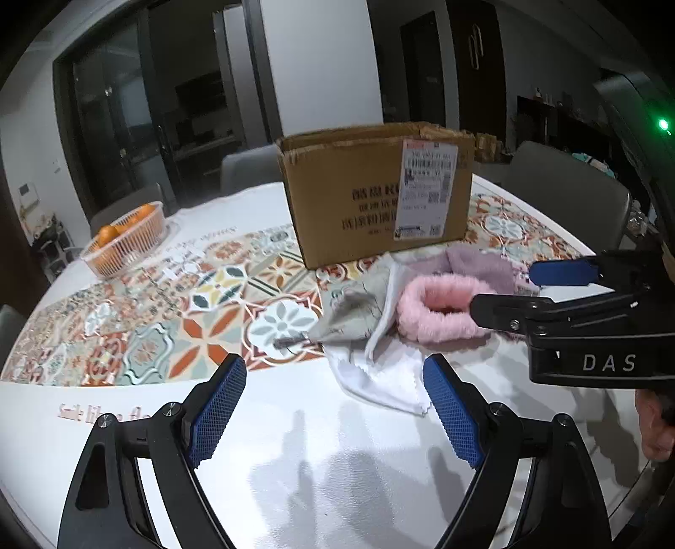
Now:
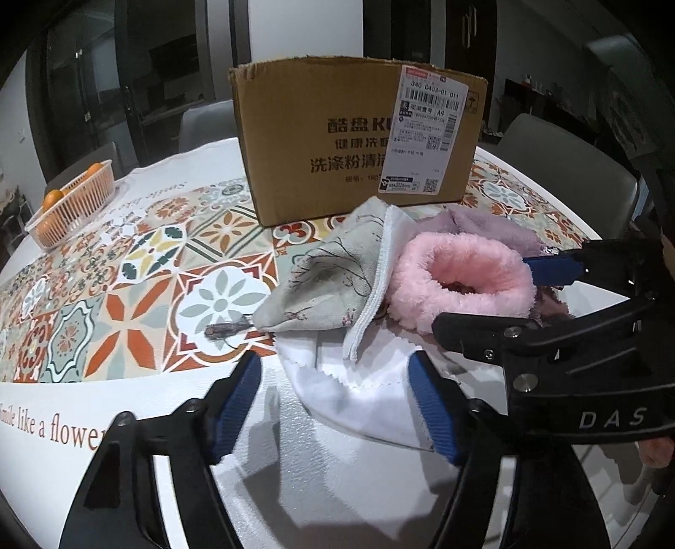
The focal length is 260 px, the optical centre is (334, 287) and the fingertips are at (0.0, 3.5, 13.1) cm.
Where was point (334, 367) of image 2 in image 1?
[361, 364]
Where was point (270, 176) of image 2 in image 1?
[313, 233]
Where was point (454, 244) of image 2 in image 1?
[438, 282]
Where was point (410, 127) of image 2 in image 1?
[414, 188]
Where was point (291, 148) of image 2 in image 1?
[327, 213]
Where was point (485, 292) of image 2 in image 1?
[465, 311]
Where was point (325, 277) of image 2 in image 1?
[355, 306]
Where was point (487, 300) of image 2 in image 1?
[461, 317]
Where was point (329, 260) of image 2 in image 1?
[356, 296]
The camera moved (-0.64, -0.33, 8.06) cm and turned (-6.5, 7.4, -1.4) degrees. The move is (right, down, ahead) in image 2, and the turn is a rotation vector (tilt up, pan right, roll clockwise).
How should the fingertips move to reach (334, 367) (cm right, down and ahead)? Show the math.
Same point in image 1: (361, 364)
Lens distortion: small
With the camera's turn undone = (361, 364) rotated by (6.5, -7.4, 1.4) degrees = (326, 333)
Shift in y = 333 - 367 = -34 px
Pixels from centre = 333 - 287 = 46 px
Depth = (focal length · move down - pixels from centre · move ahead) / shift = (260 · (-0.33) - 46 · 8.06) / (-34) = (-85.8 - 370.76) / (-34) = -456.56 / (-34) = 13.4 cm
Right of the camera ≈ 0.0 cm
Down from the camera ≈ 4.3 cm
Offset = (right, down, depth) - fingertips = (0.0, 4.3, 13.4) - (0.0, 3.5, 13.1) = (0.0, 0.8, 0.3) cm
Between the fingers? yes
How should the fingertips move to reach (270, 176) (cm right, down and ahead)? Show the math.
Same point in image 1: (313, 233)
Lens distortion: too large to triangulate
Depth by eye ≈ 19.3 cm
Right of the camera ≈ -5.2 cm
Down from the camera ≈ -9.0 cm
Offset = (right, down, depth) - fingertips = (-5.2, -9.0, 19.3) - (0.0, 3.5, 13.1) = (-5.2, -12.5, 6.2) cm
Between the fingers? no
